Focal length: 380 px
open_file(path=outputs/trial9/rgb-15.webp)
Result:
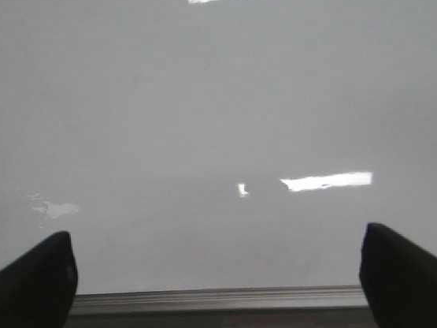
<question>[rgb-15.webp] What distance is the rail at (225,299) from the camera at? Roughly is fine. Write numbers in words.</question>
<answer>Thirty-five centimetres</answer>
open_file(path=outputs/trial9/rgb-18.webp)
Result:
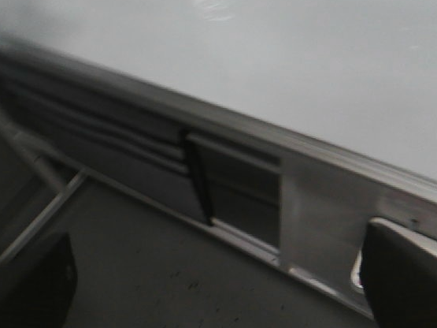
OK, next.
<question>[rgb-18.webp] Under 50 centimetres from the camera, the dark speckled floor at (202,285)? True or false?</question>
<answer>False</answer>
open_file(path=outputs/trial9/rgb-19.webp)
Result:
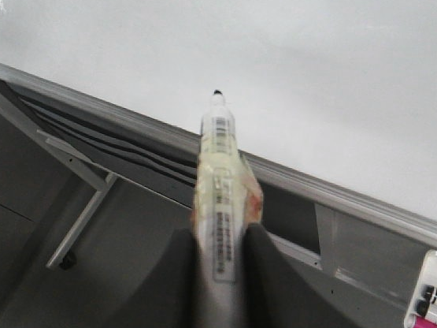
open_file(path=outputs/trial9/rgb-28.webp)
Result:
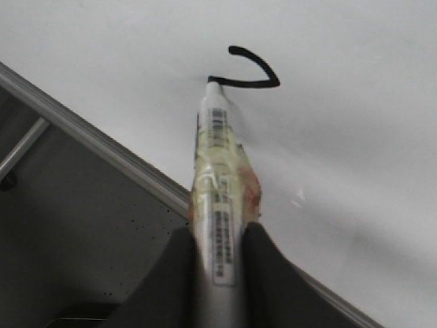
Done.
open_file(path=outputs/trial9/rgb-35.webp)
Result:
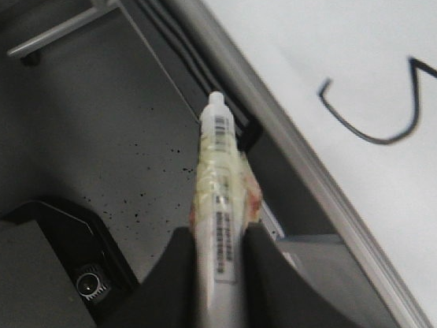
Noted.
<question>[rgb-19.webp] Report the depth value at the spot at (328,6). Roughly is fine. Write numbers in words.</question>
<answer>Twenty-three centimetres</answer>
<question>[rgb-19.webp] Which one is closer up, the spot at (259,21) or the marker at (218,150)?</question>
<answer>The marker at (218,150)</answer>
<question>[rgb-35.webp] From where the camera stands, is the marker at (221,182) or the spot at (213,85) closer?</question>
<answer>The marker at (221,182)</answer>
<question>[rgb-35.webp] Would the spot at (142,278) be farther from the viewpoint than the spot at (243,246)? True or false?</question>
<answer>True</answer>
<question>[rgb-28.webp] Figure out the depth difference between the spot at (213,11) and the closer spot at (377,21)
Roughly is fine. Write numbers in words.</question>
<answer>Three centimetres</answer>
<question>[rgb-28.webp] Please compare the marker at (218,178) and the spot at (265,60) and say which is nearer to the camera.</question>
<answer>The marker at (218,178)</answer>
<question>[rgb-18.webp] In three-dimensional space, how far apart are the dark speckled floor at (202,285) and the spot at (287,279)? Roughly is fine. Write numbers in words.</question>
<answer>Twenty-five centimetres</answer>
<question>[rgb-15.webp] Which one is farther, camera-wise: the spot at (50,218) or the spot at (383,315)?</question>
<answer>The spot at (50,218)</answer>
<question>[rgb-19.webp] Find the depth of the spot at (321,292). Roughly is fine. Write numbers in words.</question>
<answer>One hundred five centimetres</answer>
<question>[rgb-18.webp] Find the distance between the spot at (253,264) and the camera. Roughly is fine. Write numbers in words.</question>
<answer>One hundred seventeen centimetres</answer>
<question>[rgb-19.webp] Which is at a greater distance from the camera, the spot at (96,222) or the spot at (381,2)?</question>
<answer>The spot at (96,222)</answer>
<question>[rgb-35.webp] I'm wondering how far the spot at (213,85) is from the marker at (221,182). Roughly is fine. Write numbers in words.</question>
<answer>Thirty-four centimetres</answer>
